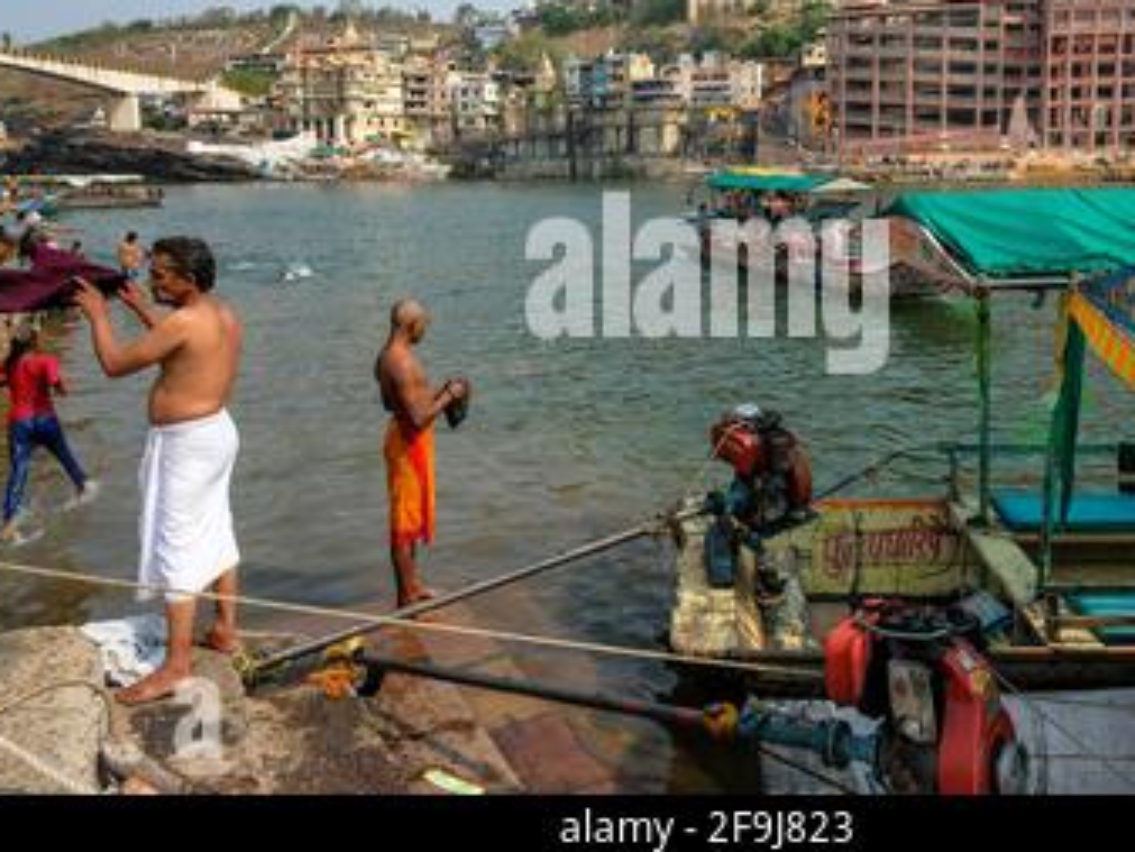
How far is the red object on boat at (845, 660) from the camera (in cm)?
489.5
